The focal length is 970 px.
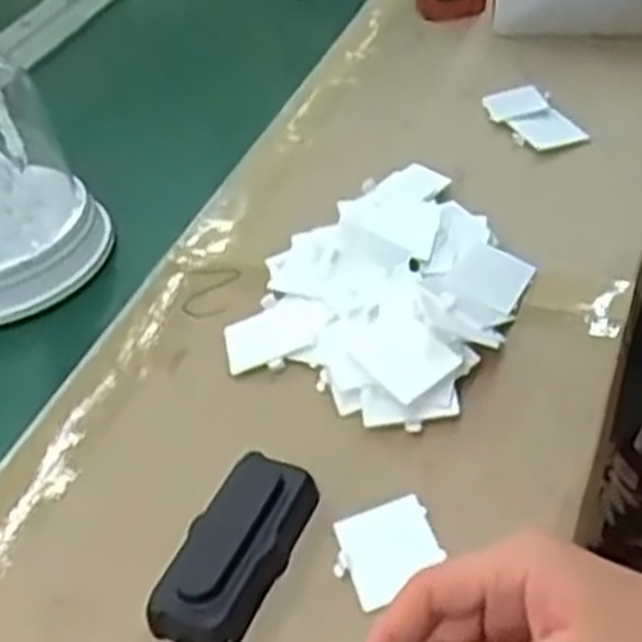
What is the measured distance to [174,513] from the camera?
57.2cm

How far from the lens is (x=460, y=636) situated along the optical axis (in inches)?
15.82

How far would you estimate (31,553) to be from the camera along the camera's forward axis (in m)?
0.56

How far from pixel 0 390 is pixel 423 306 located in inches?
17.12

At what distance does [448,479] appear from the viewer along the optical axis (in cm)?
54.7

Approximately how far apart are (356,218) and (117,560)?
280 millimetres

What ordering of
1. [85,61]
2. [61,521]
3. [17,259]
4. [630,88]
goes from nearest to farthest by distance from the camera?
1. [61,521]
2. [17,259]
3. [630,88]
4. [85,61]

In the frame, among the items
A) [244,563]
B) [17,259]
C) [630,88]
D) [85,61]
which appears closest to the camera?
[244,563]

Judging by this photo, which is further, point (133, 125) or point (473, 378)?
point (133, 125)

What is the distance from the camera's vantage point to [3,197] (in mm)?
705

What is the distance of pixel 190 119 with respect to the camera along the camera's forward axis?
120.8 centimetres

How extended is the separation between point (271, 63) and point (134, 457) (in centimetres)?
68.4

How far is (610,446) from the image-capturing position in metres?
1.13

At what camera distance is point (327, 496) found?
0.56 meters

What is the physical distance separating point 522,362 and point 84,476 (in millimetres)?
272

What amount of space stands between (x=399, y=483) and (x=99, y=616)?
0.17 metres

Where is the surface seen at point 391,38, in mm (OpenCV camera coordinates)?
(70, -280, 948)

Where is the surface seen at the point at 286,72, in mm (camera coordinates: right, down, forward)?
(-41, -300, 1165)

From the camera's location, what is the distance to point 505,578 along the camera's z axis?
0.38 meters

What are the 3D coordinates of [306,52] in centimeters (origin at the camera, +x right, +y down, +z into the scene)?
(-1.8, -32.0, 114.8)

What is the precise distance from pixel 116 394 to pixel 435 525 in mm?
231

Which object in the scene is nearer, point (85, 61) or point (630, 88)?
point (630, 88)

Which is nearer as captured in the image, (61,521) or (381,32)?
(61,521)
